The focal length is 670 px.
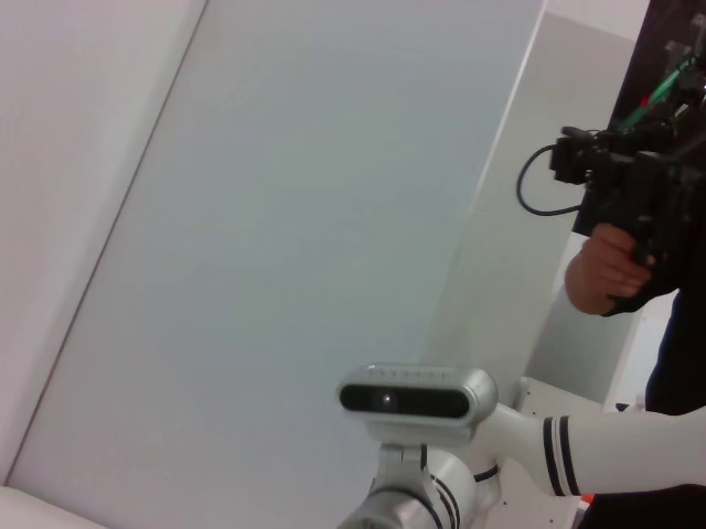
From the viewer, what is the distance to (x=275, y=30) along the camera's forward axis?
0.793 meters

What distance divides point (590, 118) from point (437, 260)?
141.2 centimetres

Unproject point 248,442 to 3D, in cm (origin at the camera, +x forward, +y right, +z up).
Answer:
(74.6, -10.8, -19.4)

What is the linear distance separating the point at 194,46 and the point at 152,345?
0.356 meters

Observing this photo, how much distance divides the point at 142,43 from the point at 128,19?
0.128 feet

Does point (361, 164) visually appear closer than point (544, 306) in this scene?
Yes

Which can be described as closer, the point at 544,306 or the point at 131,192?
the point at 131,192

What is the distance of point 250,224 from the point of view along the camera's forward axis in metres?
0.768

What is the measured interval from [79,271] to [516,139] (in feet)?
4.887

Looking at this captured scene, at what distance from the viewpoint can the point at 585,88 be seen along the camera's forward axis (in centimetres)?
195.7

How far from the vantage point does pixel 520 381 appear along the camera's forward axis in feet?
6.052

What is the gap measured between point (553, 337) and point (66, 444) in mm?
1702

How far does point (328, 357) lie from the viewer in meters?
0.747

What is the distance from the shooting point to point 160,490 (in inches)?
29.37

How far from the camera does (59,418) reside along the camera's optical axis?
0.760 m

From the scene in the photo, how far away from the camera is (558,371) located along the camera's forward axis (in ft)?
6.997

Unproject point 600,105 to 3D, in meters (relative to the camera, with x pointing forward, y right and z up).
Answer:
(1.950, 0.732, 0.468)

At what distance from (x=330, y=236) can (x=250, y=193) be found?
106 mm

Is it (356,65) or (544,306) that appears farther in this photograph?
(544,306)

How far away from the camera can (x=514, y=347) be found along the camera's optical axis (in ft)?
6.222

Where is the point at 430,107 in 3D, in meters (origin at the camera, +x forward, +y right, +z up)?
(0.760, 0.096, 0.181)
